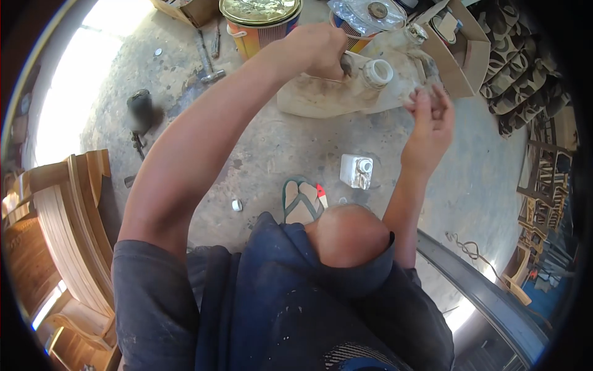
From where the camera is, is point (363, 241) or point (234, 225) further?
point (234, 225)

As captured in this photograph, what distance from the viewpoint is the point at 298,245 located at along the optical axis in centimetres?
23.0

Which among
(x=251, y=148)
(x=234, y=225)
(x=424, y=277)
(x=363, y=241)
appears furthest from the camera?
(x=424, y=277)

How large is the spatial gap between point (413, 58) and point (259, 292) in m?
0.49

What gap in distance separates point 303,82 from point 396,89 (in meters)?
0.20

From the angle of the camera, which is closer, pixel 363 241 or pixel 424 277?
pixel 363 241

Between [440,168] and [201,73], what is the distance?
0.99 m

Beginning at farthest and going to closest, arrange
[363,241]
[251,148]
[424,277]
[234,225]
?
[424,277] → [234,225] → [251,148] → [363,241]

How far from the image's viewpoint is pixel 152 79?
43.2 cm

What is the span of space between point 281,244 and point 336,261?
0.267 ft

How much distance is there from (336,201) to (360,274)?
18.81 inches

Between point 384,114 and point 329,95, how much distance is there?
38.4 centimetres

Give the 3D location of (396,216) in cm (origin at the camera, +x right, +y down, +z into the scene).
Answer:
(17.0, 3.7, 28.6)

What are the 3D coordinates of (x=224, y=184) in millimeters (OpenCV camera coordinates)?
(-219, -31, 569)

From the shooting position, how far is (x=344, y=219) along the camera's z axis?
0.679 feet

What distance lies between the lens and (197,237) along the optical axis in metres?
0.60

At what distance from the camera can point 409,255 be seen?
29.9 centimetres

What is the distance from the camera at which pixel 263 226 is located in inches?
10.37

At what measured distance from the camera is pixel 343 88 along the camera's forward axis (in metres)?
0.28

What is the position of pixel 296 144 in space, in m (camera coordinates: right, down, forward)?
(0.005, -0.152, 0.566)

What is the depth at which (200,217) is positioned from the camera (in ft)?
1.90

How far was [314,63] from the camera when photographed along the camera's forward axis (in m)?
0.17
